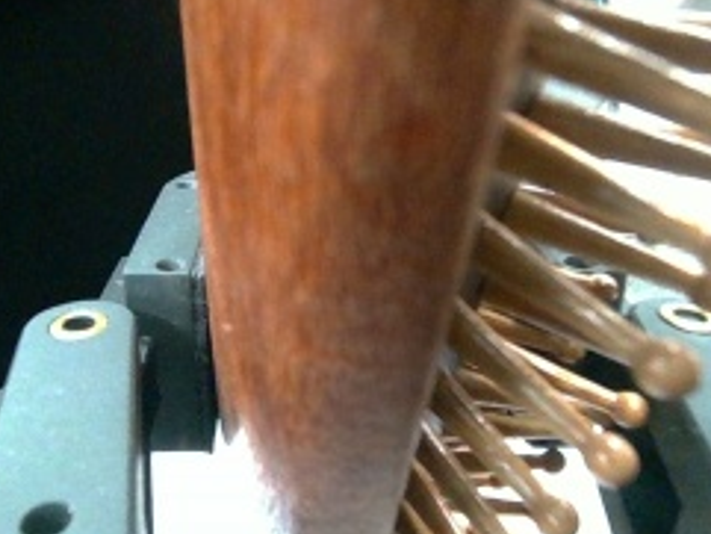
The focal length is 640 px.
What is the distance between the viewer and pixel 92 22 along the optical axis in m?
1.113

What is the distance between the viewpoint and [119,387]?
0.214 ft

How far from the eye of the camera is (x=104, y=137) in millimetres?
1180

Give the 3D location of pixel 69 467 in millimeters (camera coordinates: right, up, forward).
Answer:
(-25, -18, 55)

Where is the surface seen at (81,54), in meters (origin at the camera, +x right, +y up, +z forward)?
(-0.501, 0.388, 1.112)

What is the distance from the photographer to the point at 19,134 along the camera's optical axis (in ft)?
3.529

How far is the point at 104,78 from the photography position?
1.151 meters

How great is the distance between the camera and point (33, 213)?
1.132 meters

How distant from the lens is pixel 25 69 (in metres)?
1.053

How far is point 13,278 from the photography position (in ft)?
3.754

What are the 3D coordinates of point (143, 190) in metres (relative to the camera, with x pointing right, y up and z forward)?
(-0.430, 0.155, 1.258)

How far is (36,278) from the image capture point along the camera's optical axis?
3.842 feet
